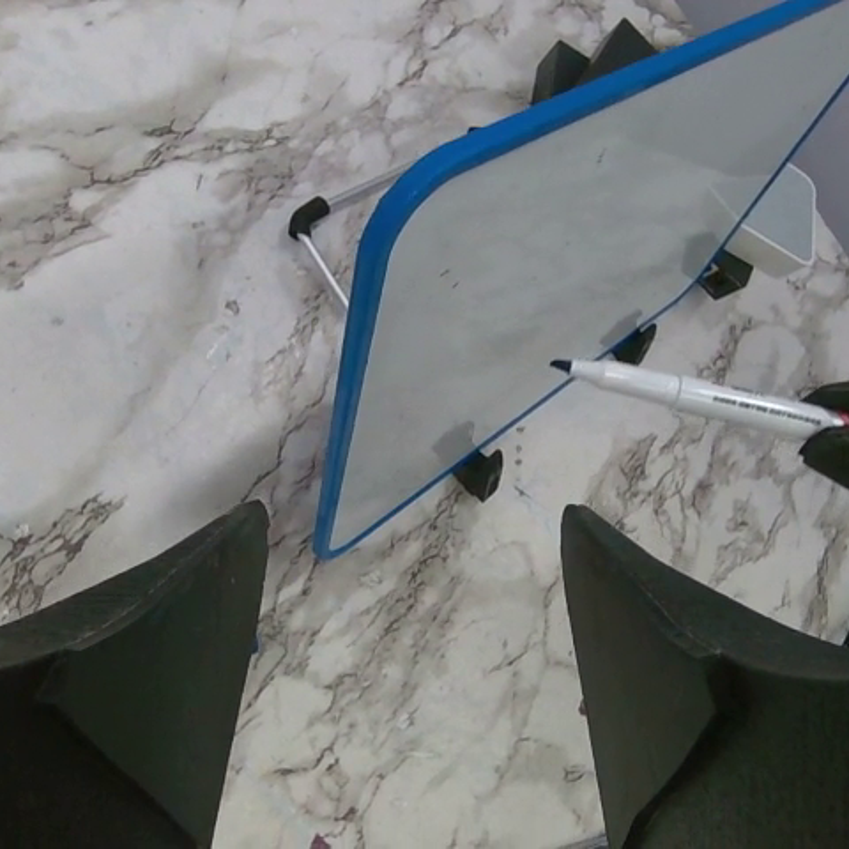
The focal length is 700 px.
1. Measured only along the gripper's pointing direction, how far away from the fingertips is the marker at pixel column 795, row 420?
3.9 cm.
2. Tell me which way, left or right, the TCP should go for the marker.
Right.
